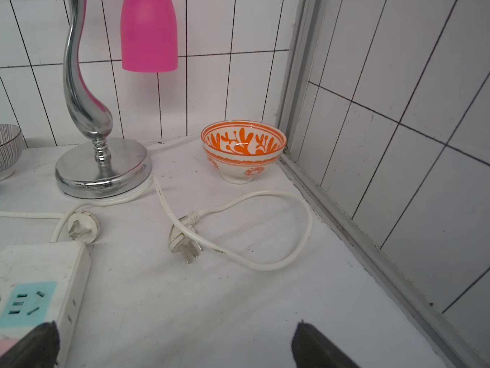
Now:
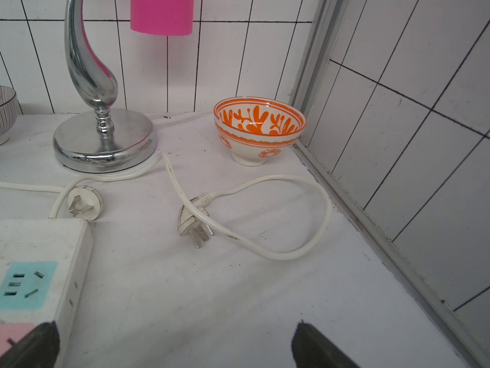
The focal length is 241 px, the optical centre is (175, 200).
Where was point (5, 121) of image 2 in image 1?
[11, 156]
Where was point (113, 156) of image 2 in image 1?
[111, 182]
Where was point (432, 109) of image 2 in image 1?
[399, 122]
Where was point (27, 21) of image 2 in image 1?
[31, 66]
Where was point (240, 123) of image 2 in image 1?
[228, 144]
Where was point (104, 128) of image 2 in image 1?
[101, 157]
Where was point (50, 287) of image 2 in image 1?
[50, 305]
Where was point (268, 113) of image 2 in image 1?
[253, 134]
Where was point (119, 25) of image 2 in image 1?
[113, 64]
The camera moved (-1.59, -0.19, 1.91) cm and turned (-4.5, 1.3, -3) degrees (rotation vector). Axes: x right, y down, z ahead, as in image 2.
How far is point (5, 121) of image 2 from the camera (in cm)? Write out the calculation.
In image 1: (11, 156)
Lens distortion: small, but non-square pixels can throw off triangulation
Estimated depth ~ 33.1 cm
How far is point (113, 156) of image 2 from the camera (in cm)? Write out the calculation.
In image 1: (111, 182)
Lens distortion: small
With the camera's turn undone = (111, 182) rotated by (4.5, -1.3, 3) degrees = (106, 159)
Disparity in x = 106 - 113 = -7 px, too small to triangulate
Estimated depth ~ 30.9 cm
